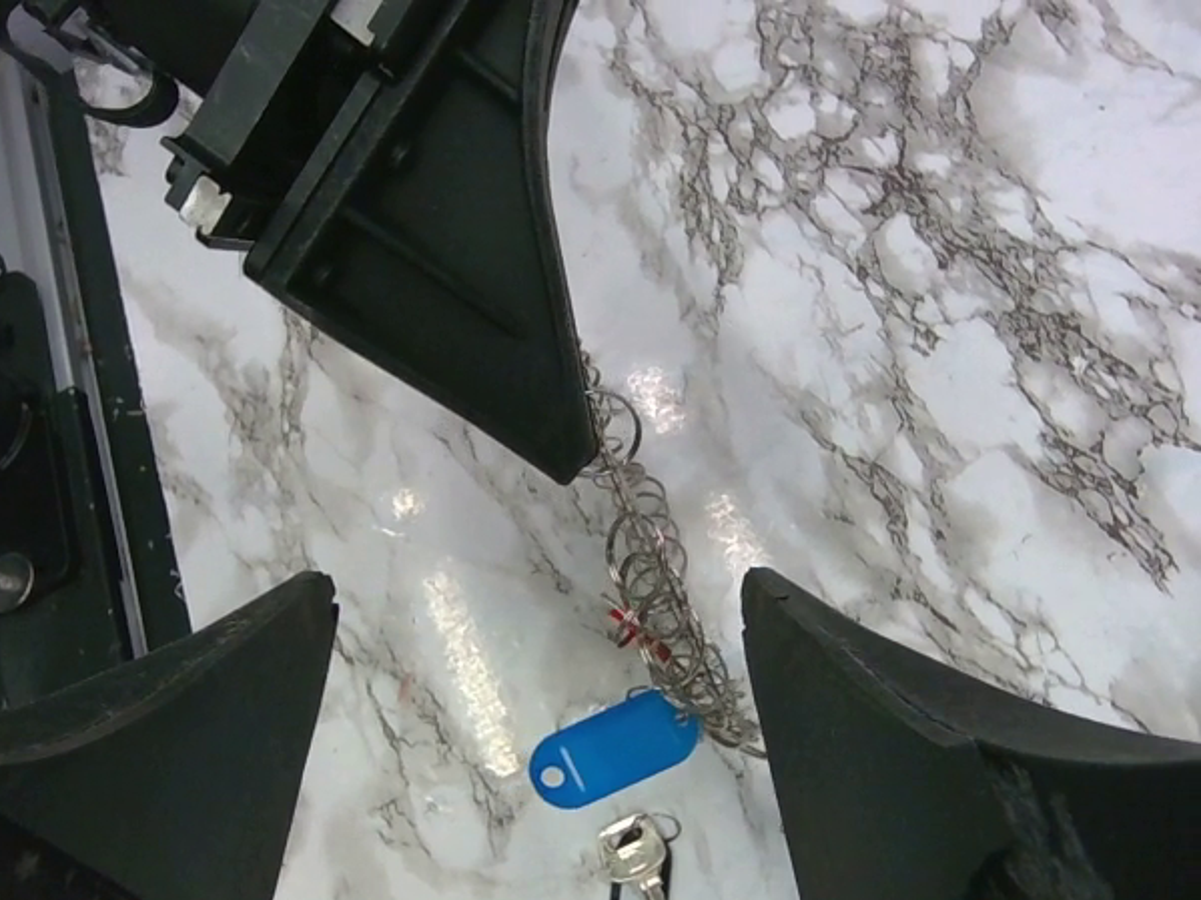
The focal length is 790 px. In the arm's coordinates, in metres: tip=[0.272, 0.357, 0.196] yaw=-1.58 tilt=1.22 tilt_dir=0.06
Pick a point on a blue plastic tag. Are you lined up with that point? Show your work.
Blue plastic tag: at (614, 748)
Spot straight below the gripper: (640, 682)
Error right in the image ≈ -0.011 m
Error up in the image ≈ -0.025 m
Image right, in the arm's axes = (cos(yaw), sin(yaw)) = (cos(-1.58), sin(-1.58)) = (-0.009, -1.000)
Image up, in the arm's axes = (-sin(yaw), cos(yaw)) = (1.000, -0.009)
Move = error right * image right + error up * image up = -0.011 * (-0.009, -1.000) + (-0.025) * (1.000, -0.009) = (-0.025, 0.011) m
Goal = tip + move = (0.272, 0.357) + (-0.025, 0.011) = (0.247, 0.368) m
Distance to move = sqrt((-0.025)^2 + 0.011^2) = 0.027 m
Lined up (within 0.02 m)? 0.027 >= 0.02, so no
